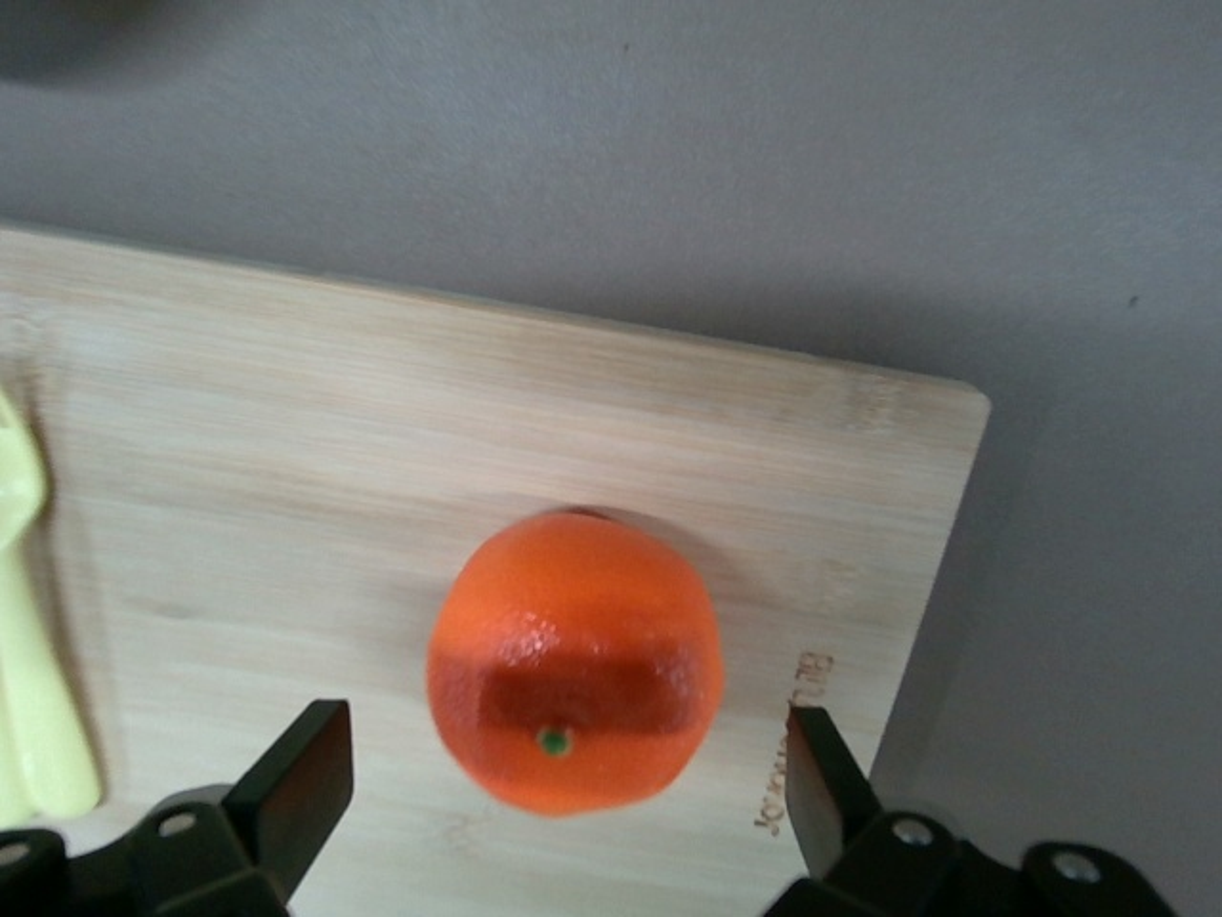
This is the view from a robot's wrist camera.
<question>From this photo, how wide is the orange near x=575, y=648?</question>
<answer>0.07 metres, roughly.</answer>
